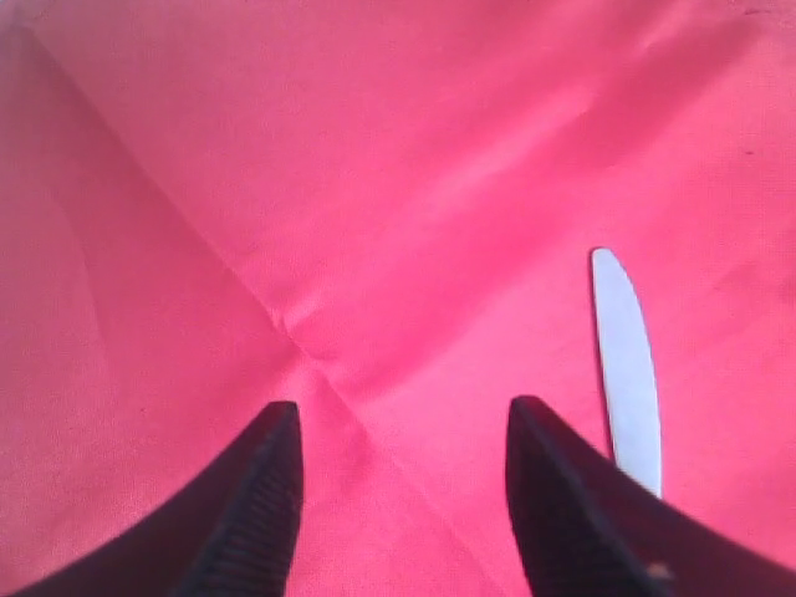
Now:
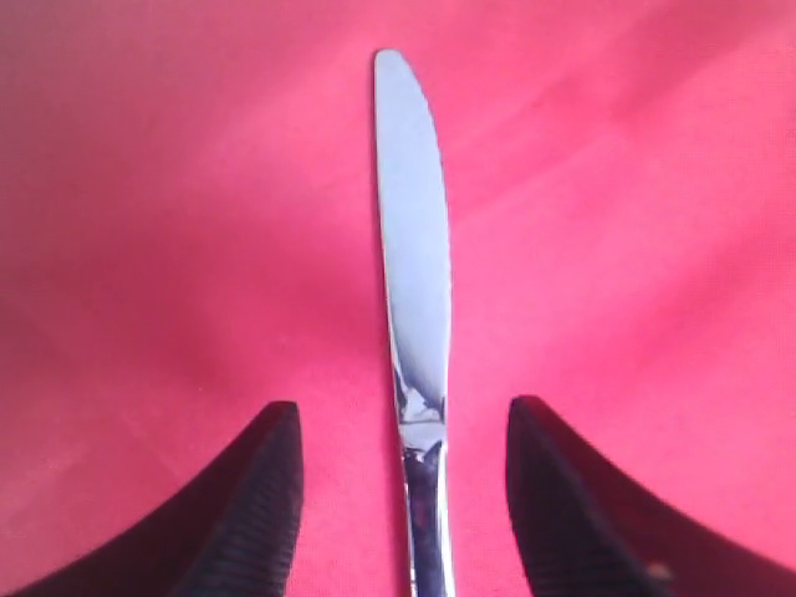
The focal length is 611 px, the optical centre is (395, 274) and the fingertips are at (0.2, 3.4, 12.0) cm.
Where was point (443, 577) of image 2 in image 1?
out of view
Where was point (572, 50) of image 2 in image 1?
[743, 247]
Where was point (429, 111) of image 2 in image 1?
[635, 292]
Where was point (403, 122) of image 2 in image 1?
[616, 300]
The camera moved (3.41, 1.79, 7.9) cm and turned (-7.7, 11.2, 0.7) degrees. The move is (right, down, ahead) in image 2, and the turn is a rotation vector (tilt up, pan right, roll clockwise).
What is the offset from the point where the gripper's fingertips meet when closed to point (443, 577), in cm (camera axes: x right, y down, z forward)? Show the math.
Match in image 1: out of view, so can't triangulate
Depth ≈ 14.0 cm
Right of the camera = (x - centre x) · depth / focal length = (443 - 395) · 14.0 / 611 = 1.1 cm
Down from the camera = (y - centre y) · depth / focal length = (577 - 274) · 14.0 / 611 = 6.9 cm
From the fingertips = (right, down, depth) - fingertips = (1.1, 6.9, 14.0) - (0.2, 3.4, 12.0) = (0.9, 3.5, 2.0) cm
Would the fingertips close on that exact spot? no
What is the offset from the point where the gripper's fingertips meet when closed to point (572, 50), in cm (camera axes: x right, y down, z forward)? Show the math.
Match in image 1: (743, 247)
Lens distortion: small
Corrected for the turn = (743, 247) rotated by (7.7, -11.2, -0.7) degrees = (602, 166)
Shift in y = 166 - 50 = 116 px
Pixels from centre = 166 - 274 = -108 px
Depth = (focal length · move down - pixels from centre · move ahead) / shift = (611 · 1.79 - (-108) · 7.9) / 116 = (1093.69 - (-853.2)) / 116 = 1946.89 / 116 = 16.8 cm
Right of the camera = (x - centre x) · depth / focal length = (572 - 395) · 16.8 / 611 = 4.9 cm
Down from the camera = (y - centre y) · depth / focal length = (50 - 274) · 16.8 / 611 = -6.2 cm
From the fingertips = (right, down, depth) - fingertips = (4.9, -6.2, 16.8) - (0.2, 3.4, 12.0) = (4.7, -9.6, 4.8) cm
Would the fingertips close on that exact spot? no
